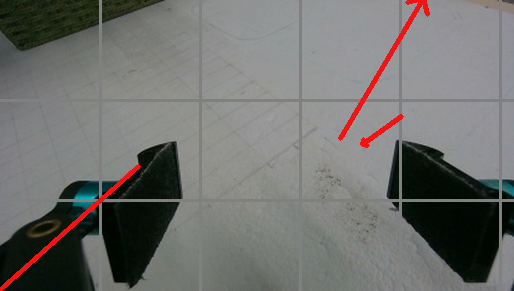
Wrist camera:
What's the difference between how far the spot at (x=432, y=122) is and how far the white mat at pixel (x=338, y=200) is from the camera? by 3.1 centimeters
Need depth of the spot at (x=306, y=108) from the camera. About 21.1 centimeters.
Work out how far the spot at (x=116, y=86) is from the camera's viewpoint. The depth is 25.9 centimeters.
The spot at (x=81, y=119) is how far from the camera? 23.2 centimeters or so.
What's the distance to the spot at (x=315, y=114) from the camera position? Close to 20.6 centimeters.
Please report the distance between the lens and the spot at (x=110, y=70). Estimated at 27.9 centimeters.
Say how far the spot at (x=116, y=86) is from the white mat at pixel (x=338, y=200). I'd say 23.2 centimeters.
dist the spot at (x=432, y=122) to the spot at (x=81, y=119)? Looks like 28.5 centimeters.
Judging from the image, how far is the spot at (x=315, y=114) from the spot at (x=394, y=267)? It comes to 11.6 centimeters.
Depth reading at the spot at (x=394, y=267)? Looks like 13.2 centimeters.
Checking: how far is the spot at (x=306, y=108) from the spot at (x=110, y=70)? My estimate is 21.2 centimeters.
